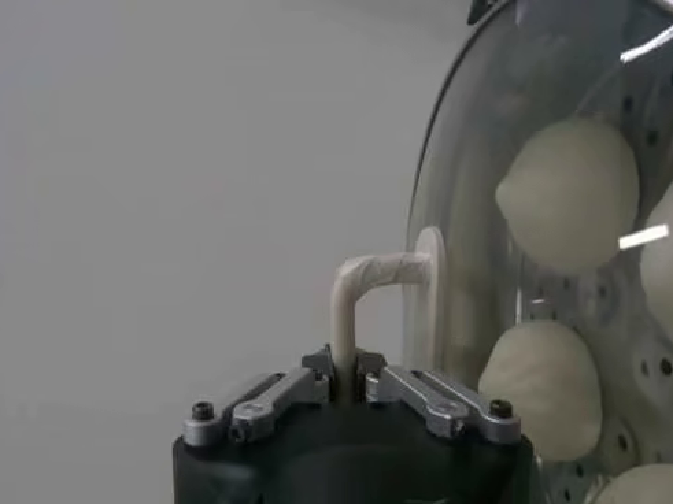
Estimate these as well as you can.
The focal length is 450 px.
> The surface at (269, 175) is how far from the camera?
61.8 cm.
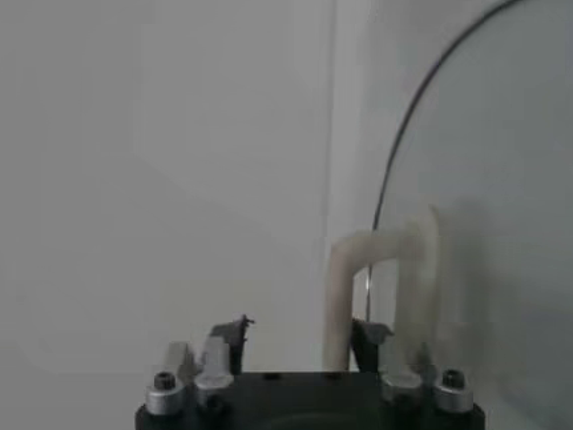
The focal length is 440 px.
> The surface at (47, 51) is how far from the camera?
39.3 cm.
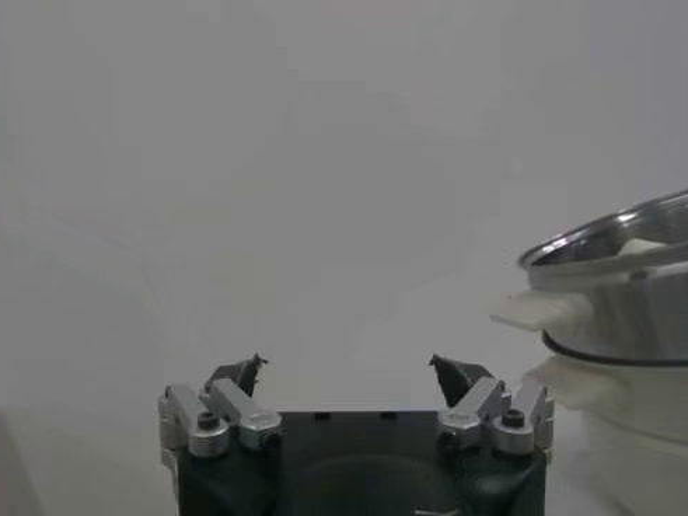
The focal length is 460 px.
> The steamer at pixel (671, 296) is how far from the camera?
28.1 cm.
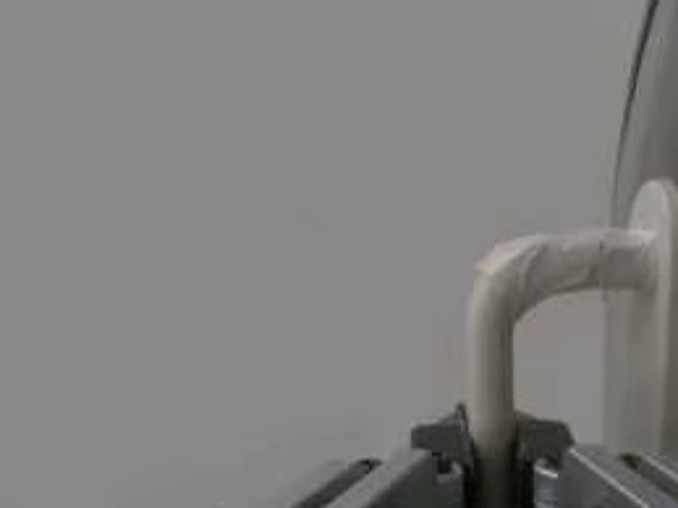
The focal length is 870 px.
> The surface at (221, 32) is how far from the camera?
63.4 cm.
